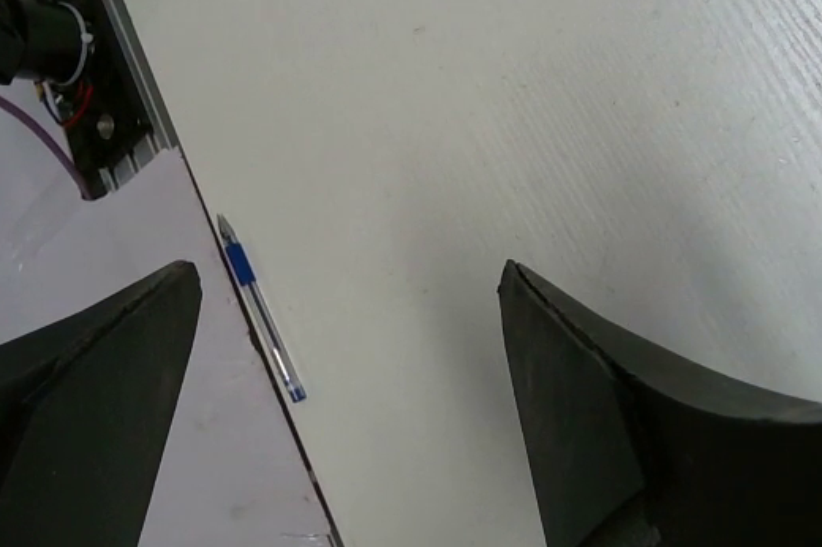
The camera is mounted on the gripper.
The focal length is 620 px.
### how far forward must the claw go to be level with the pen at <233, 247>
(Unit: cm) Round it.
Roughly 16 cm

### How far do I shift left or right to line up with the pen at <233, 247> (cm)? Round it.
9 cm left

